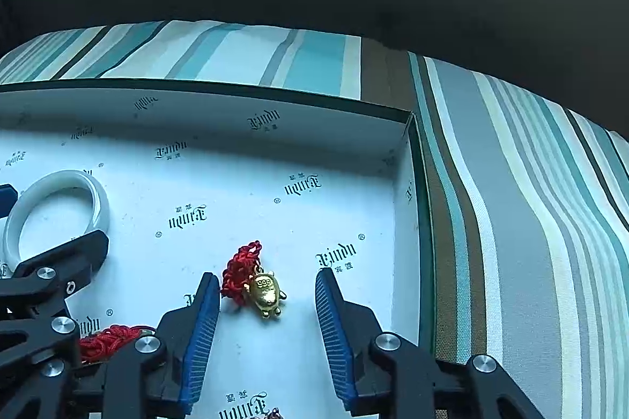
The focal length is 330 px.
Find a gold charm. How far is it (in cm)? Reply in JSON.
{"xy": [262, 291], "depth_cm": 12.6}
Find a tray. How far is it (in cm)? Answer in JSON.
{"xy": [202, 171], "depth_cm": 17.3}
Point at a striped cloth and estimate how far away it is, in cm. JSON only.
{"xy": [539, 226], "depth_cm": 15.2}
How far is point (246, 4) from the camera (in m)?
0.502
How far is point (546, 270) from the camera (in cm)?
13.4
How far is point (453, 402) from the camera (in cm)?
5.9
